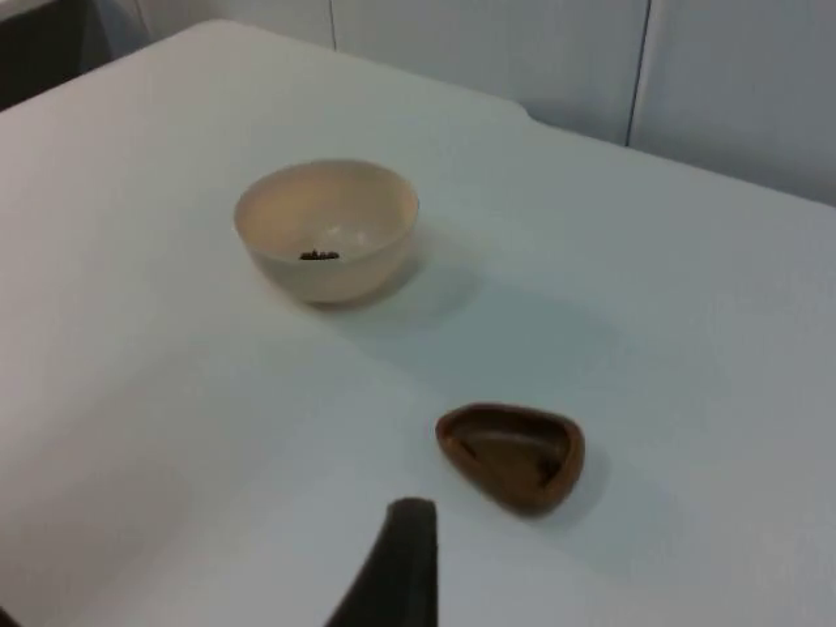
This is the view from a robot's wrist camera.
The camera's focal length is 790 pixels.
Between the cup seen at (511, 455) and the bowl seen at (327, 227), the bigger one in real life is the bowl.
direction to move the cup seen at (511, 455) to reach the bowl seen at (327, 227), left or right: left
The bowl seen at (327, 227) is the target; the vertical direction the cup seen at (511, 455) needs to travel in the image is up.
